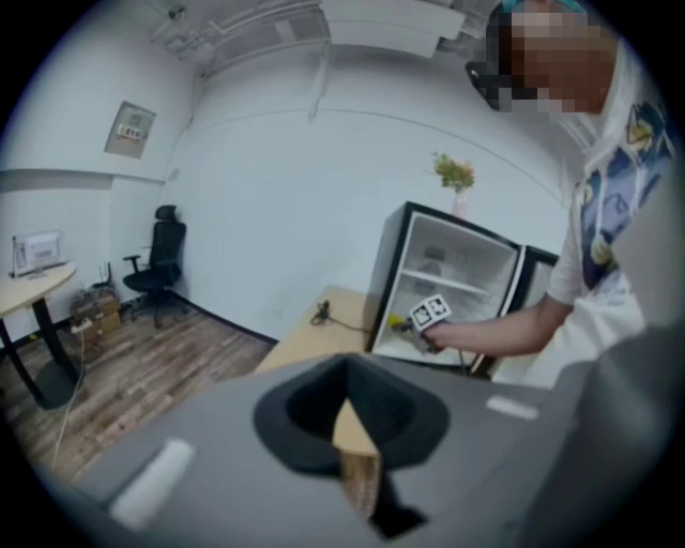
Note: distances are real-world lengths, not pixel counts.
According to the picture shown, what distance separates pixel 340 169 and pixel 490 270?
1085 millimetres

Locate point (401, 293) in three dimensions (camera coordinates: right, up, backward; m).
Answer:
(0.232, -0.077, -0.625)

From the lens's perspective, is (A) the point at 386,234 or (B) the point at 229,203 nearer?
(A) the point at 386,234

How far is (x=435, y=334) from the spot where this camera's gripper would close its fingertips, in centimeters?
39.7

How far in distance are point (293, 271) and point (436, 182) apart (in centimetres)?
124.6

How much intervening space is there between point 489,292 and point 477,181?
1046 mm

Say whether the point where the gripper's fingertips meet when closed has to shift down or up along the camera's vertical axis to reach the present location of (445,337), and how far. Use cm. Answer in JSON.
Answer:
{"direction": "down", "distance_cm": 11.6}

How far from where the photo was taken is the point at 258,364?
3.744 feet

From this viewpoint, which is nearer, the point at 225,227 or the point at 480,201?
the point at 480,201

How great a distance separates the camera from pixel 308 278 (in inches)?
47.69

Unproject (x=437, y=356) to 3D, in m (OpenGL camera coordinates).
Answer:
(0.322, -0.285, -0.478)

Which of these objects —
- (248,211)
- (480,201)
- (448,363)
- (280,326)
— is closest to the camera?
(448,363)

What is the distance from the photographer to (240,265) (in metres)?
1.288

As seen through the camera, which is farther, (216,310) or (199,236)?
(216,310)

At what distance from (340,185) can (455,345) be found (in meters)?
1.124

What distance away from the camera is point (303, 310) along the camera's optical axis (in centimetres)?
127.2

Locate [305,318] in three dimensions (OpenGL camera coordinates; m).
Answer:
(-0.163, -0.185, -0.659)

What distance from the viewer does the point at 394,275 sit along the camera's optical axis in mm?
405

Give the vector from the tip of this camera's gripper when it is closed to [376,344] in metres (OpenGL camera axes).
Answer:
(0.087, -0.152, -0.341)

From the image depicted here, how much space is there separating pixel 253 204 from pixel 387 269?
50.21 inches

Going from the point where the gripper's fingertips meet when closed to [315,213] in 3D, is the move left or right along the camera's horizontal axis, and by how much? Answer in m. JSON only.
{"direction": "left", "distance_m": 0.218}

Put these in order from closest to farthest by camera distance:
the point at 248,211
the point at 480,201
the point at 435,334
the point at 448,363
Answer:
the point at 435,334
the point at 448,363
the point at 480,201
the point at 248,211

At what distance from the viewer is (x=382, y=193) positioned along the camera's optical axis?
1030 mm

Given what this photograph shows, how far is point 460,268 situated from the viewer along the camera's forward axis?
57.2cm

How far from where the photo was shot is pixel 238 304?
137.6 cm

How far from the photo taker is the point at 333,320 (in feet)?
2.259

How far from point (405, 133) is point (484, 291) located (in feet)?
3.961
